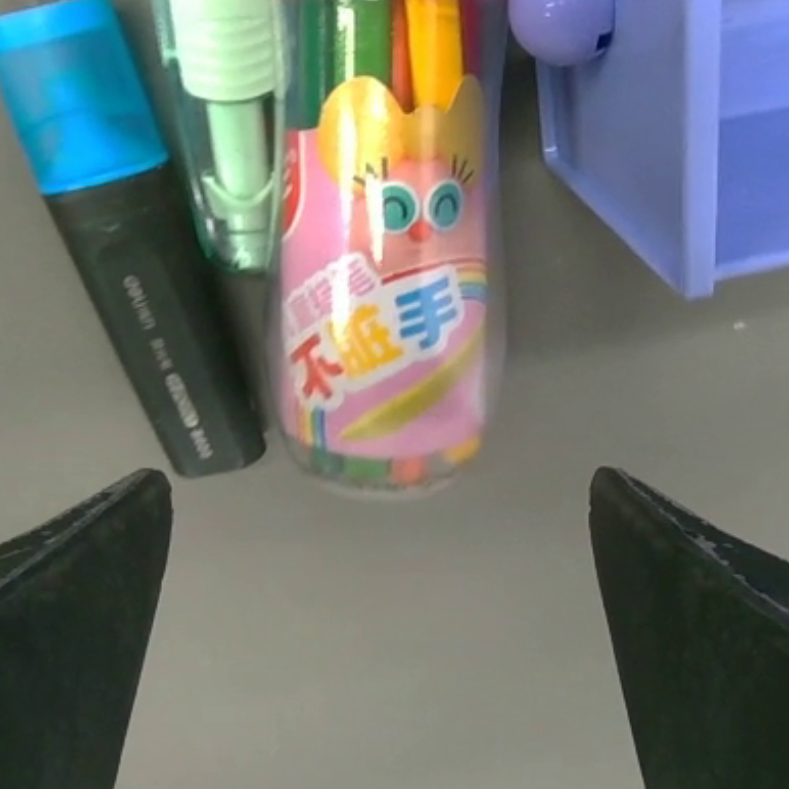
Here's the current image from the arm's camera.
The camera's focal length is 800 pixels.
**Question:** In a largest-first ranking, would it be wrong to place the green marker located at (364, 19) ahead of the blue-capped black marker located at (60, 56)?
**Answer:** yes

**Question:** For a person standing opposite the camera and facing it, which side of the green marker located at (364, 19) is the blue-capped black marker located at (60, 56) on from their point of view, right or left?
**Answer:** right

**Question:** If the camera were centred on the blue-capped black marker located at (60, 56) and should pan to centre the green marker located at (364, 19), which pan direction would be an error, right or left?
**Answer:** left

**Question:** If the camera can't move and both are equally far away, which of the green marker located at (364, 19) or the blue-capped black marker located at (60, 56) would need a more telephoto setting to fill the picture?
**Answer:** the green marker

